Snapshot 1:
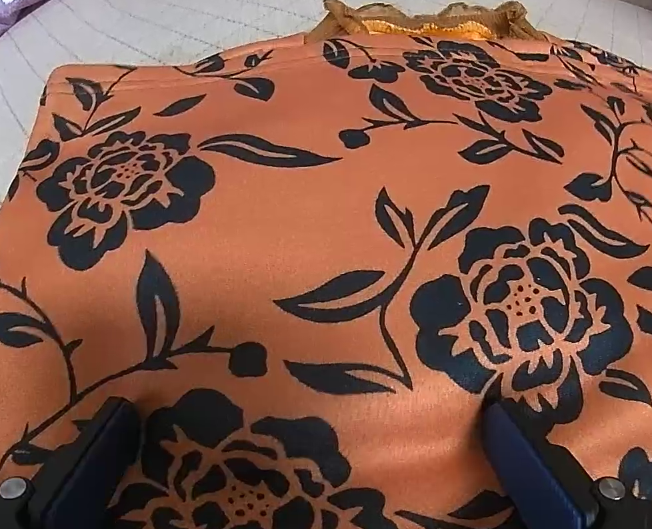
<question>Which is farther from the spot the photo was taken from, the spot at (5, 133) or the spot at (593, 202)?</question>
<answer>the spot at (5, 133)</answer>
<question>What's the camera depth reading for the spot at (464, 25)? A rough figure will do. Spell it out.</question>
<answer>nine inches</answer>
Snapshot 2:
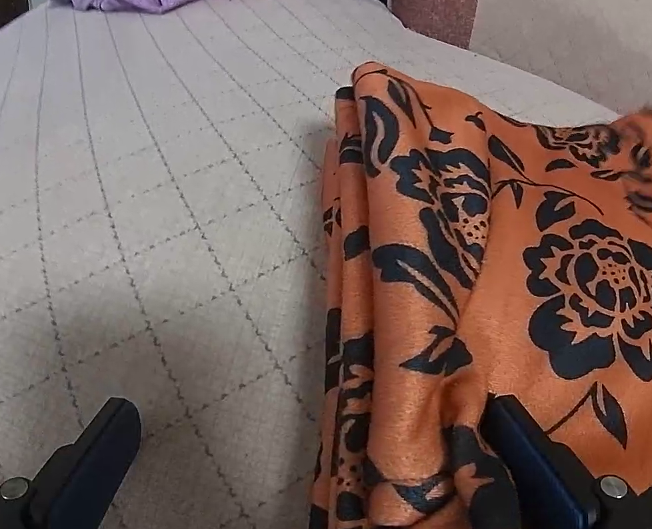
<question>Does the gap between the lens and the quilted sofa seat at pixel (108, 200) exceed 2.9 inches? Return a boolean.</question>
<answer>true</answer>
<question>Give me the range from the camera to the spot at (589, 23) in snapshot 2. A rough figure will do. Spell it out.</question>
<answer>fifteen inches</answer>
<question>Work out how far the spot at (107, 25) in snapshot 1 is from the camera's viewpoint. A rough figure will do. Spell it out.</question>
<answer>eleven inches</answer>
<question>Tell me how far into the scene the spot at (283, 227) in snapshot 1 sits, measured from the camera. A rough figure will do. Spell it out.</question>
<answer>five inches</answer>
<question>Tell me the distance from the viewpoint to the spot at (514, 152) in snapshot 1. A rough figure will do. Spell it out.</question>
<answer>six inches</answer>
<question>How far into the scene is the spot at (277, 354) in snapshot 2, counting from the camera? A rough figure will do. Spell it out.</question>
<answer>five inches</answer>
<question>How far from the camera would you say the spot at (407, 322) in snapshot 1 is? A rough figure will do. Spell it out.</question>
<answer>four inches</answer>
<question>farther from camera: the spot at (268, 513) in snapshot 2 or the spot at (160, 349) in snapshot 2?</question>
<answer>the spot at (160, 349) in snapshot 2</answer>
